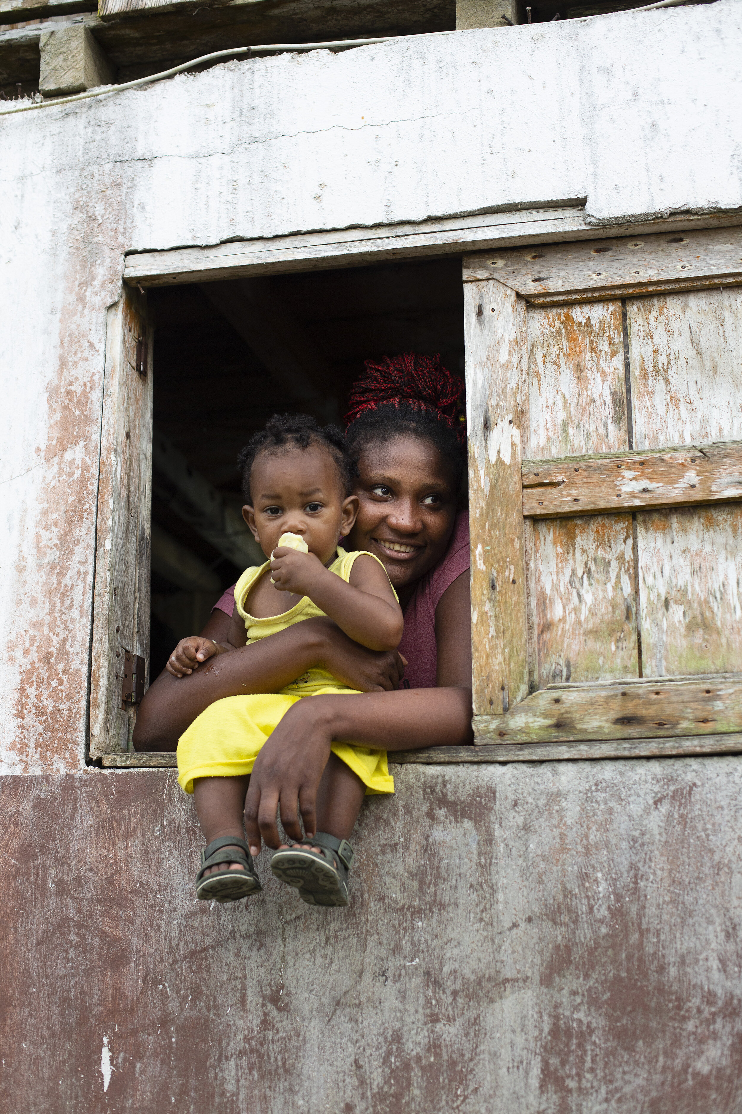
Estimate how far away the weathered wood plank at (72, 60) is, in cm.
349.6
